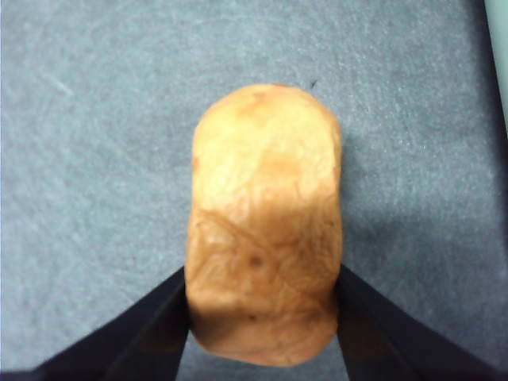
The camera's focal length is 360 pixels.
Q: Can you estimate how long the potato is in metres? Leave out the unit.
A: 0.081
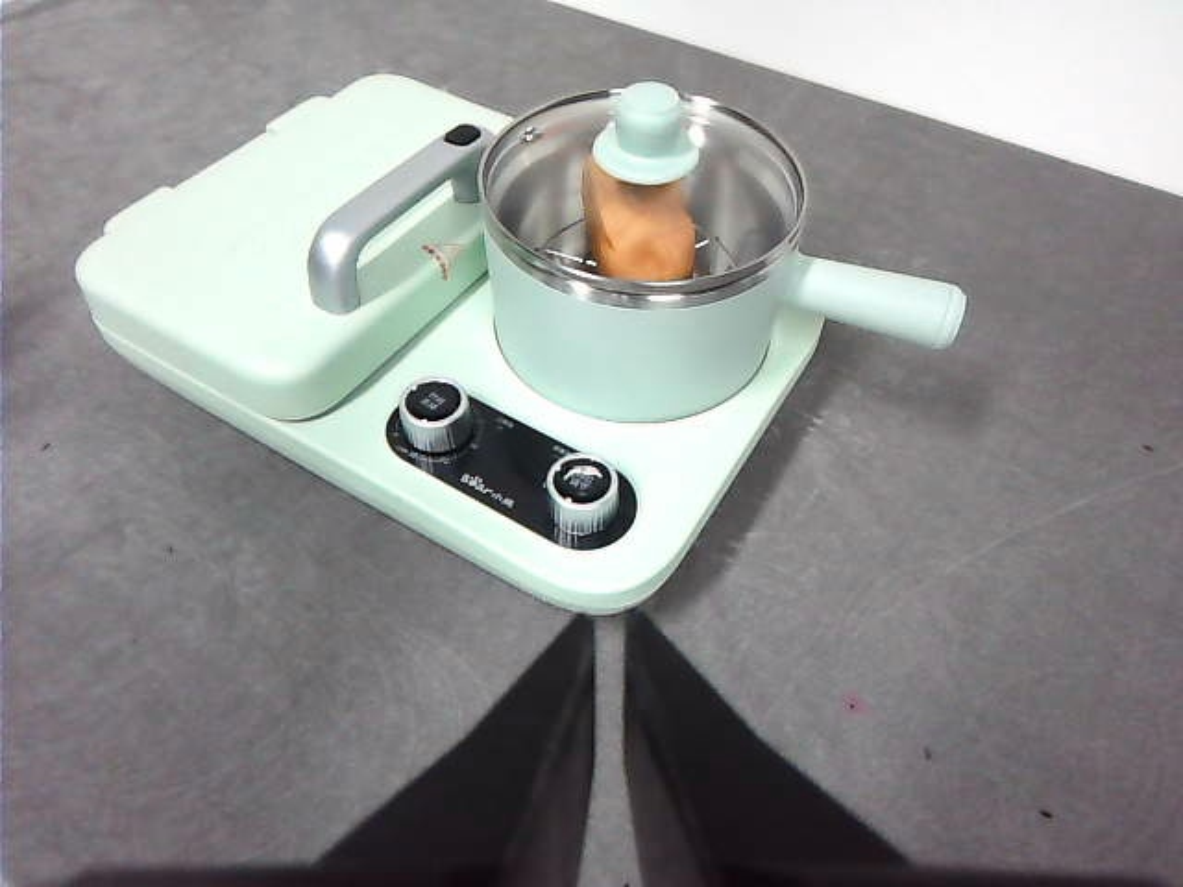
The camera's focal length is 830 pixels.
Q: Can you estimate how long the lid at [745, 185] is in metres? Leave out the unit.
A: 0.154
